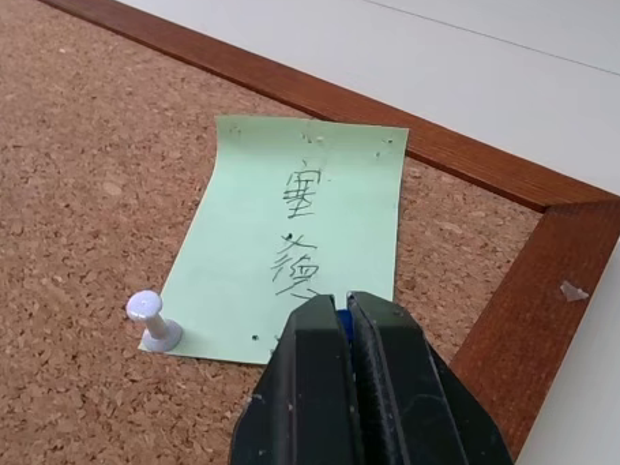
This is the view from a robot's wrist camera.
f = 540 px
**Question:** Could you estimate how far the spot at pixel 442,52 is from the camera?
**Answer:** approx. 23.3 centimetres

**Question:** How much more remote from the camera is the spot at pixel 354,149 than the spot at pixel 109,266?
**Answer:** approx. 3.3 centimetres

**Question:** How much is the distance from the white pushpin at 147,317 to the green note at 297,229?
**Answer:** approx. 4.8 centimetres

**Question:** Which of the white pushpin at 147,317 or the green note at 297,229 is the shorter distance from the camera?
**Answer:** the white pushpin

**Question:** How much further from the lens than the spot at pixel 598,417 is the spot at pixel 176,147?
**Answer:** approx. 4.4 centimetres

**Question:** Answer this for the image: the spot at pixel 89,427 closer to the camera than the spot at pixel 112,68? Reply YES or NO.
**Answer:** YES

